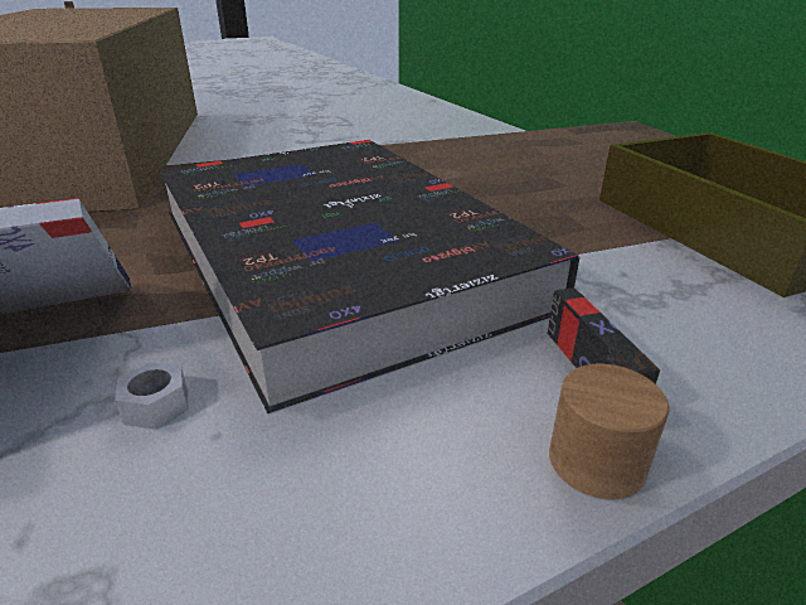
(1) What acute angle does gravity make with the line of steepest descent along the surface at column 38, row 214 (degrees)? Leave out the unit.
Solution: 42
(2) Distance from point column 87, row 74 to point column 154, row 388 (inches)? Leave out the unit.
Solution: 8
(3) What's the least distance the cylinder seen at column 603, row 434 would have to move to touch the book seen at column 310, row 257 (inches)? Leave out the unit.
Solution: 2
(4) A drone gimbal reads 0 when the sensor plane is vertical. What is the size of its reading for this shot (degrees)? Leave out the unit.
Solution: 32
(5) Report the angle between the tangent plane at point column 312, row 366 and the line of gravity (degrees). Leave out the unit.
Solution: 0
